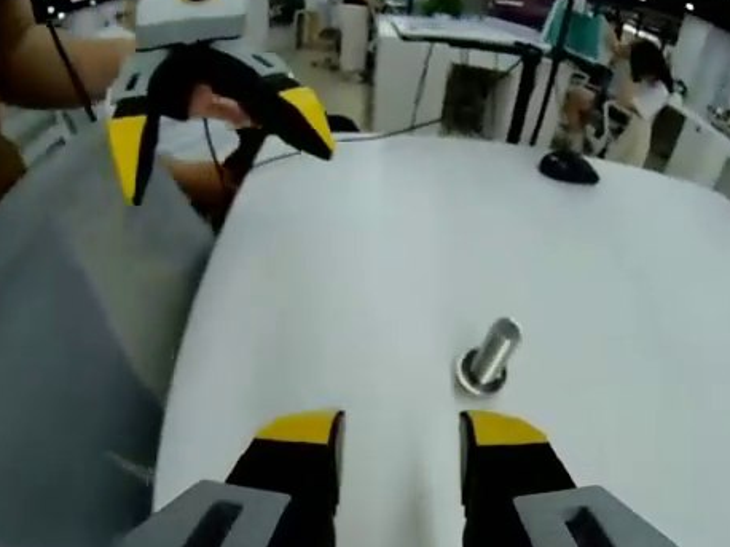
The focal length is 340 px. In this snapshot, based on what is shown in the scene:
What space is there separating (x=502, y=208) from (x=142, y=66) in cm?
37.5

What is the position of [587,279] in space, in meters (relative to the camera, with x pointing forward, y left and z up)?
(0.289, -0.223, -0.008)

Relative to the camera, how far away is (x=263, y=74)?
6.65 inches

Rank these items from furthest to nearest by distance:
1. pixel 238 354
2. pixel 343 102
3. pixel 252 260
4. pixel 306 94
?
pixel 343 102 > pixel 252 260 > pixel 238 354 > pixel 306 94

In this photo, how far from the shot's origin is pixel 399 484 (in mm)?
174

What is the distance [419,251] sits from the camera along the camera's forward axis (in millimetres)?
314

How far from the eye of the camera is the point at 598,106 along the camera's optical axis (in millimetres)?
1472

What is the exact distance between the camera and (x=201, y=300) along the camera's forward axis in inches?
10.53

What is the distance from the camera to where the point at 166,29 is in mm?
140

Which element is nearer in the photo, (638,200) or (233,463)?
(233,463)

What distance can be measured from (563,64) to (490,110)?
611 millimetres

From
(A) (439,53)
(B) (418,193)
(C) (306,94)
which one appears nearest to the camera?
(C) (306,94)

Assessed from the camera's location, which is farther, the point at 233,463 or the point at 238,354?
the point at 238,354

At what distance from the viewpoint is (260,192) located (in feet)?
1.245

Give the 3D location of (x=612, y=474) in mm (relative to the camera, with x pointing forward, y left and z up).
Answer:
(158, -170, -145)

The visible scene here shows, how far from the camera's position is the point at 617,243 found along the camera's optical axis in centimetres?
33.1

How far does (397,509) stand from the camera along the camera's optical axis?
0.532 feet

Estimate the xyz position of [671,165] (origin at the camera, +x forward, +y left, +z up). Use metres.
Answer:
(1.943, -2.690, 0.949)

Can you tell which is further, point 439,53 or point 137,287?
point 439,53

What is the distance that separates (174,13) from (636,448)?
434 mm

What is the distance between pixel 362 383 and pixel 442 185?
267 mm

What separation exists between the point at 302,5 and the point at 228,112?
5.205 meters

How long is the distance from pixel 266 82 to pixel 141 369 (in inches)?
8.74
